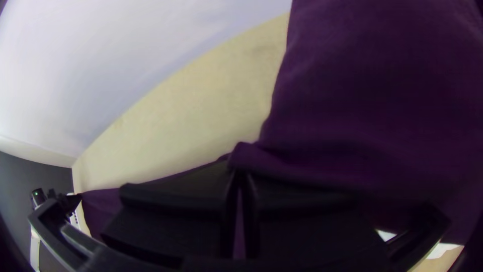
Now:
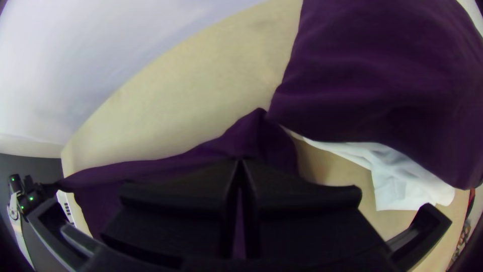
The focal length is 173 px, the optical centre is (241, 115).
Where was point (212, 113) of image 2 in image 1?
[205, 152]
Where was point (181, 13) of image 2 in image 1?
[183, 38]
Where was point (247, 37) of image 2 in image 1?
[243, 66]
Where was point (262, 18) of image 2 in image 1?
[261, 43]
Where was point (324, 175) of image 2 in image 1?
hidden
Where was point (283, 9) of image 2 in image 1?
[284, 31]
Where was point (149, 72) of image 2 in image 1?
[149, 101]
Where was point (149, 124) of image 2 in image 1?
[147, 155]
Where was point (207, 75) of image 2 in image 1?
[201, 110]
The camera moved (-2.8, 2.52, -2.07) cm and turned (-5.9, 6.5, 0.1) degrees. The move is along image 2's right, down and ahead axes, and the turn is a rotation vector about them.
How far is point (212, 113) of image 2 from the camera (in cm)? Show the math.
Same point in image 1: (205, 152)
Lens distortion: small
Corrected for the turn = (205, 152) rotated by (5.9, -6.5, -0.1) degrees = (185, 135)
Disparity in x = 185 - 212 = -27 px
Pixels from centre = 185 - 241 = -56 px
Depth = (focal length * move right - pixels from centre * move ahead) / disparity = (173 * (-2.8) - (-56) * (-2.07)) / (-27) = (-484.4 - 115.92) / (-27) = -600.32 / (-27) = 22.2 cm
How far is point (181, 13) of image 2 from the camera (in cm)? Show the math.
Same point in image 1: (183, 38)
Lens distortion: too large to triangulate
Estimated depth ≈ 30.9 cm
